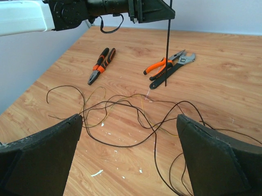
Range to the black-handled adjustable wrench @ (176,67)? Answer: The black-handled adjustable wrench @ (176,67) lies at roughly 516mm from the camera.
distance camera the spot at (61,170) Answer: The distance between the lens and the spot at (61,170) is 108mm.
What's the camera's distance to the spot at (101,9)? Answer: The spot at (101,9) appears at a camera distance of 354mm.
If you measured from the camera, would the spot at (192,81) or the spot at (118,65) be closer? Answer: Looking at the spot at (192,81) and the spot at (118,65), what sits nearer the lens is the spot at (192,81).
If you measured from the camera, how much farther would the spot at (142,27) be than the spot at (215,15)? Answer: With the spot at (215,15) set to zero depth, the spot at (142,27) sits at 200mm.
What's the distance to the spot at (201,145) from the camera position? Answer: The estimated depth of the spot at (201,145) from the camera is 98mm.
